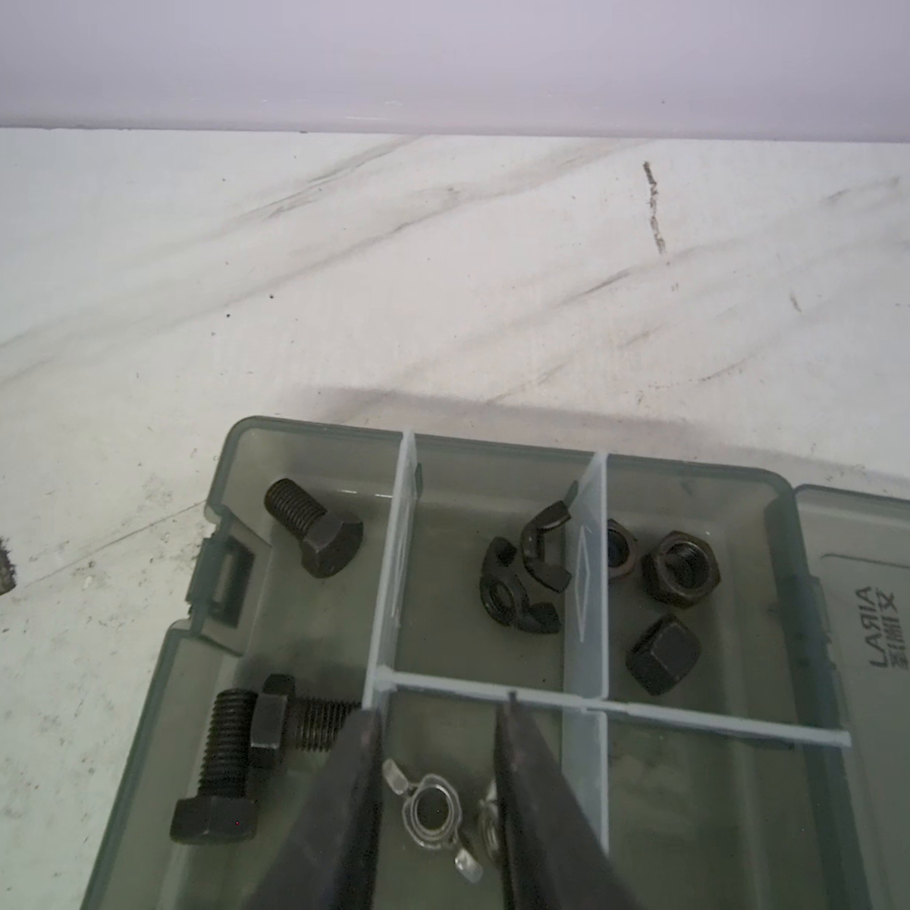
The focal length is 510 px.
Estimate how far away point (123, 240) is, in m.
0.295
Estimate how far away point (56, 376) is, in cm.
25.6
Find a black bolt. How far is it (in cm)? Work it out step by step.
Location: (328, 528)
Edge pixels: (266, 508), (353, 555)
Size in pixels = √((353 - 266)² + (555 - 508)²) = 99 px
Physical size ≈ 4.0 cm
Distance = focal length × physical size / size in pixels = 510 × 4.0 / 99 = 20.6 cm
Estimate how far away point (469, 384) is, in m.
0.248
